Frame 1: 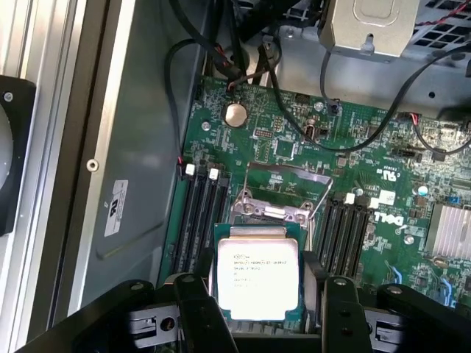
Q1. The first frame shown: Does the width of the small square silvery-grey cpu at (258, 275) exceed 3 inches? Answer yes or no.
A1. No.

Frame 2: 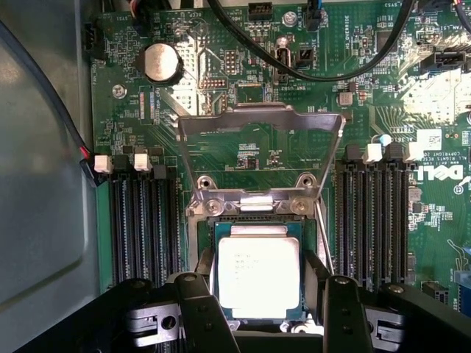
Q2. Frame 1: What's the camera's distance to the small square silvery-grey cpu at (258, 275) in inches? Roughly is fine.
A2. 5 inches.

